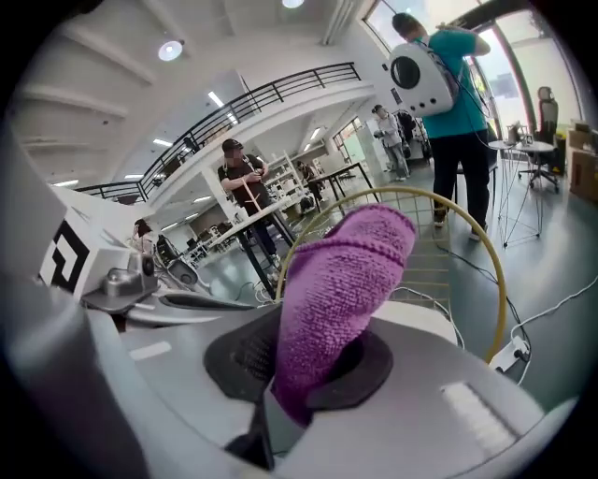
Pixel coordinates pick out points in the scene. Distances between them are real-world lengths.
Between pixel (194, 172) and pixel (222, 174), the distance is 2.9 meters.
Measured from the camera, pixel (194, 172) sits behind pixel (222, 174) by 1.8 meters.
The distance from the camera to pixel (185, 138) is 2.8 meters.
